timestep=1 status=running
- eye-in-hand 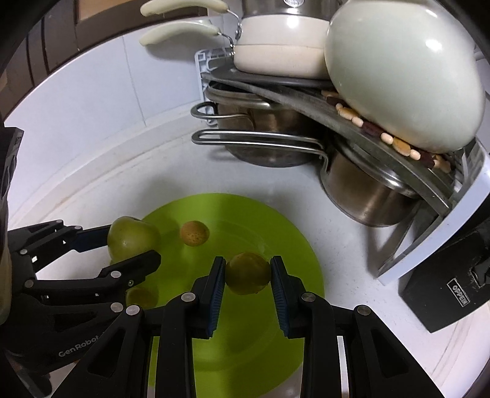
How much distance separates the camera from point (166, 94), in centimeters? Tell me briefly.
Point (166, 94) appears at a camera distance of 28.3 cm.
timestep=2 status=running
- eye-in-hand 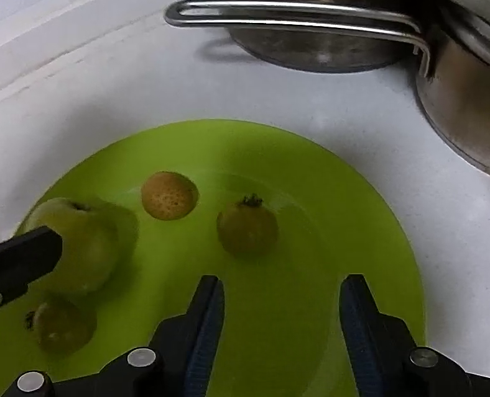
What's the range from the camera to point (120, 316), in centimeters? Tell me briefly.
The image puts point (120, 316) at a depth of 18.0 cm.
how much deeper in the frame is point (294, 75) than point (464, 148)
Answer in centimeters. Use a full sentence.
Behind point (464, 148), at a greater camera distance, sits point (294, 75), by 7.0 cm.
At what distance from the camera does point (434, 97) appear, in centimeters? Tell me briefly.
Point (434, 97) lies at roughly 21.3 cm from the camera.
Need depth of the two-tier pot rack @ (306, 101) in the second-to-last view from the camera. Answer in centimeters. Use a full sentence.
Measured from the camera, the two-tier pot rack @ (306, 101) in the second-to-last view is 14.3 cm away.
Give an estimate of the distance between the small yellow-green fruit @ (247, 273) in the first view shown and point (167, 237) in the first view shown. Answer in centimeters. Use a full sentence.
Going straight from the small yellow-green fruit @ (247, 273) in the first view shown to point (167, 237) in the first view shown covers 12.9 cm.
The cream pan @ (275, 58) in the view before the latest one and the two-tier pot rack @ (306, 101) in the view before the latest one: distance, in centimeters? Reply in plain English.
Straight-line distance, the cream pan @ (275, 58) in the view before the latest one to the two-tier pot rack @ (306, 101) in the view before the latest one: 7.6 cm.
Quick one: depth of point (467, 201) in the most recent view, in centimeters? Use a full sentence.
The scene depth at point (467, 201) in the most recent view is 19.9 cm.
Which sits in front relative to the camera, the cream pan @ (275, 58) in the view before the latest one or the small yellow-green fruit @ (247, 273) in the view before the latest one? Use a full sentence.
The cream pan @ (275, 58) in the view before the latest one and the small yellow-green fruit @ (247, 273) in the view before the latest one differ in depth, and the closer of them is the small yellow-green fruit.
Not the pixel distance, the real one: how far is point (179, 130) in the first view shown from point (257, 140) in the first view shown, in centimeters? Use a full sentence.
The Euclidean distance from point (179, 130) in the first view shown to point (257, 140) in the first view shown measures 20.9 cm.
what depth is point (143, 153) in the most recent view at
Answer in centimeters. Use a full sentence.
Point (143, 153) in the most recent view sits 22.4 cm from the camera.
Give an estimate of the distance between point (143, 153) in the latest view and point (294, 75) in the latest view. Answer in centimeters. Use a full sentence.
Point (143, 153) in the latest view and point (294, 75) in the latest view are 13.0 cm apart.
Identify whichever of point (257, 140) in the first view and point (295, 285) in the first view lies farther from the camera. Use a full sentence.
Given point (257, 140) in the first view and point (295, 285) in the first view, the farther one from the lens is point (257, 140) in the first view.
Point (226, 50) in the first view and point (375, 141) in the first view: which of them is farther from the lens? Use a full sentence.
Between point (226, 50) in the first view and point (375, 141) in the first view, the object deeper in the scene is point (226, 50) in the first view.
